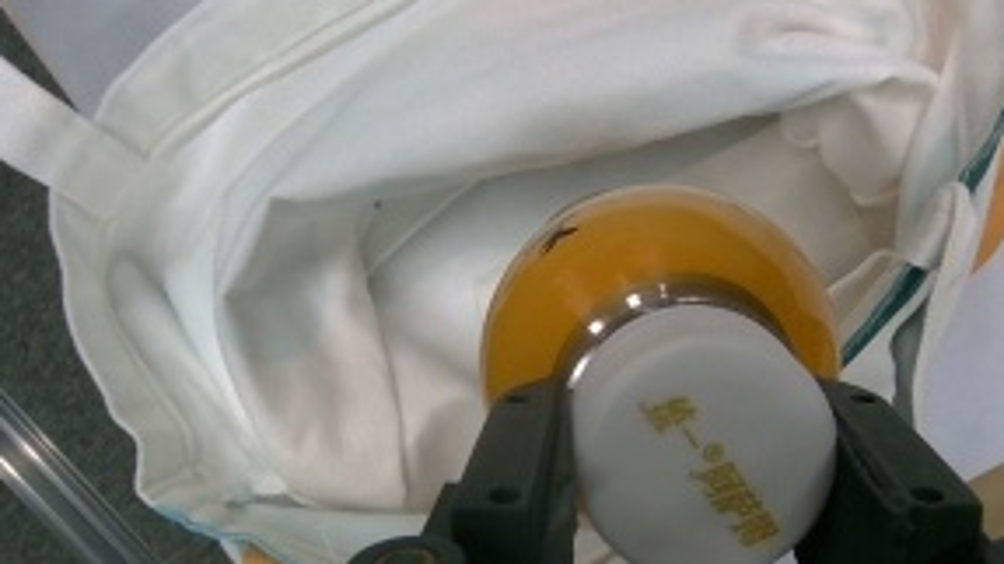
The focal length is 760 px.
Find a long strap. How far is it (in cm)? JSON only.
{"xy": [8, 113], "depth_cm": 21.7}
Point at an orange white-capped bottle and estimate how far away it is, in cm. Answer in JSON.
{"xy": [729, 331], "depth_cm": 8.8}
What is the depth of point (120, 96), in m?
0.235
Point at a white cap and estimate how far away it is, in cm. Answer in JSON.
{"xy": [701, 418], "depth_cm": 8.9}
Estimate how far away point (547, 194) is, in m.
0.299
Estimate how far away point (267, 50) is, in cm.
25.2
